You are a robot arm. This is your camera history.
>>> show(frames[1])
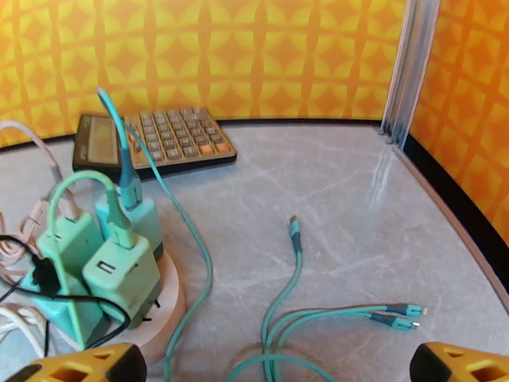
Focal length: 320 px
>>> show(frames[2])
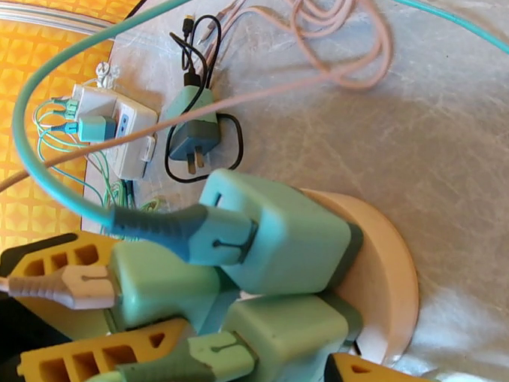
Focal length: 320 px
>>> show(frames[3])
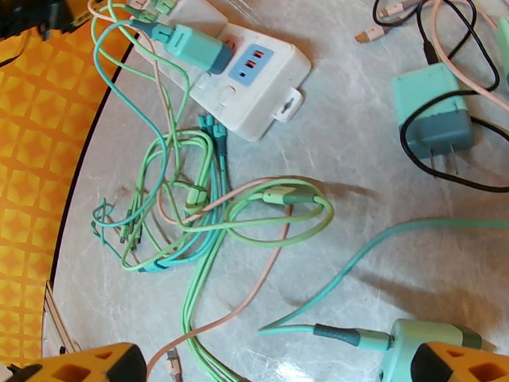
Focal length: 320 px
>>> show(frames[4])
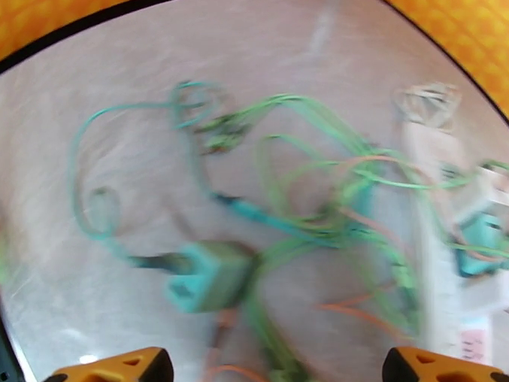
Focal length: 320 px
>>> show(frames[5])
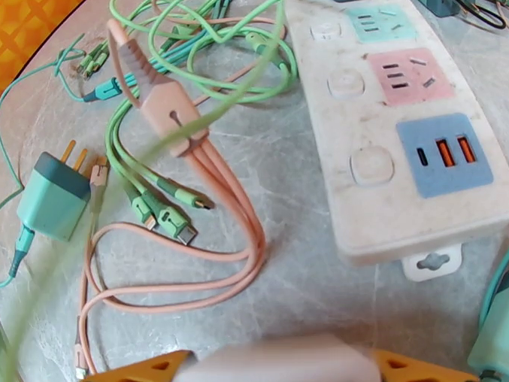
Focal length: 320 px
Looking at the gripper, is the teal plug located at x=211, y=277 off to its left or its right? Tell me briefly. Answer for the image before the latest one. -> For the teal plug located at x=211, y=277, it's left.
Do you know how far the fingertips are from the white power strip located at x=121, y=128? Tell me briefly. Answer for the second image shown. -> The gap is 31.5 cm.
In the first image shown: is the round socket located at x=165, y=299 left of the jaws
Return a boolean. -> true
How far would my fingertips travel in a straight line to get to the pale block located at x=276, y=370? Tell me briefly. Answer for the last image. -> I estimate 3.1 cm.
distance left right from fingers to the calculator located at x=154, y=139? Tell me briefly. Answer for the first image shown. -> That's 14.4 cm to the left.
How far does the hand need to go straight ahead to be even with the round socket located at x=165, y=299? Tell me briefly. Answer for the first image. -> Something like 7.5 cm.
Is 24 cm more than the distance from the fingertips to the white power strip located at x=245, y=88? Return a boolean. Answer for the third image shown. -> true
